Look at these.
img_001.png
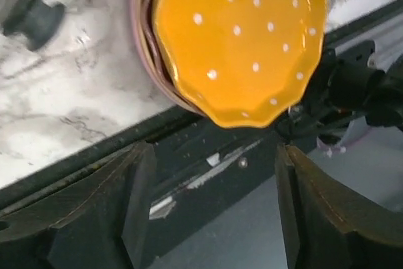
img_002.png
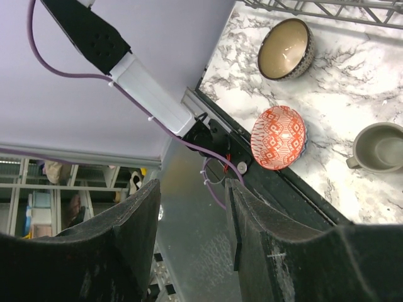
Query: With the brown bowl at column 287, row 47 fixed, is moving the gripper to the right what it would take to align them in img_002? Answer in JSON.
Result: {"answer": true}
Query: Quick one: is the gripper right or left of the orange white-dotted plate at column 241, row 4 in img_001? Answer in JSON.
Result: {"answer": "left"}
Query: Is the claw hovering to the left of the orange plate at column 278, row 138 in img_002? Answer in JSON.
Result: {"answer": true}
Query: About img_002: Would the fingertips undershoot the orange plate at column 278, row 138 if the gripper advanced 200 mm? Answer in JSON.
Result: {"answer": true}
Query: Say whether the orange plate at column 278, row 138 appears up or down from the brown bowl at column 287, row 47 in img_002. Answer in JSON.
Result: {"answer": "down"}
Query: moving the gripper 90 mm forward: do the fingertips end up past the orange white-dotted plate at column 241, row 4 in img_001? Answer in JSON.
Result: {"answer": false}
